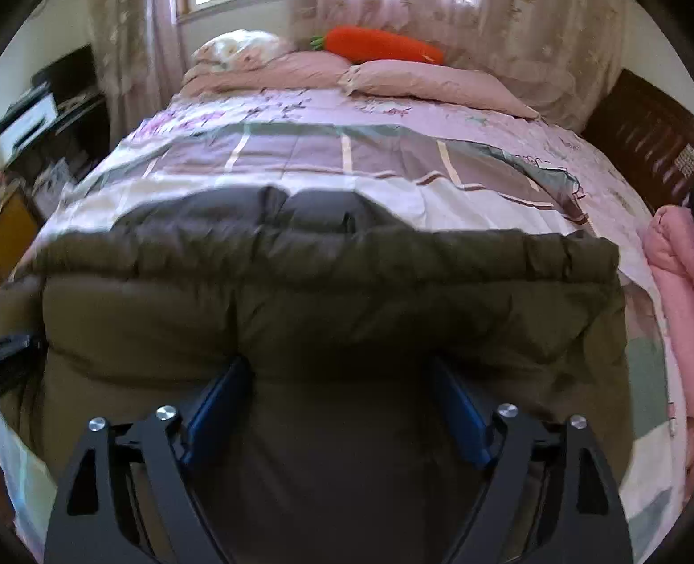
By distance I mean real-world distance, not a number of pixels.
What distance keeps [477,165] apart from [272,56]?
0.852 meters

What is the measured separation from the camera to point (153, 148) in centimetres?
53.0

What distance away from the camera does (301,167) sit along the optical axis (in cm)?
46.1

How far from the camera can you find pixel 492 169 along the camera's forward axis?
1.650 feet

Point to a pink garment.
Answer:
[673, 277]

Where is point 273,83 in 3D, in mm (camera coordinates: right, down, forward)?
(-260, -721, 780)

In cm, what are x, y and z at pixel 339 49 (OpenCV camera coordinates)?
(-2.2, -97.5, 84.0)

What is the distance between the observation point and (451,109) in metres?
0.728

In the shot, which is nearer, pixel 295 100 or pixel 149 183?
pixel 149 183

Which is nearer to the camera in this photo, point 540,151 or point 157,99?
point 540,151

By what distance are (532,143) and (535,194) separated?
37.4 cm

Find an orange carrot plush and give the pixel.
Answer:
(379,44)

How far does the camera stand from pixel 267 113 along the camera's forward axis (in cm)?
62.4

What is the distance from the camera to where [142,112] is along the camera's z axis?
3.181 ft

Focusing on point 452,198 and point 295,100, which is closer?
point 452,198

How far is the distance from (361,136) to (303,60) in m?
0.612

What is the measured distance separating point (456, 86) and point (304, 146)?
2.228ft

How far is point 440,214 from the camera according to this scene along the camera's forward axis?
1.293ft

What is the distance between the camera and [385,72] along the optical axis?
717mm
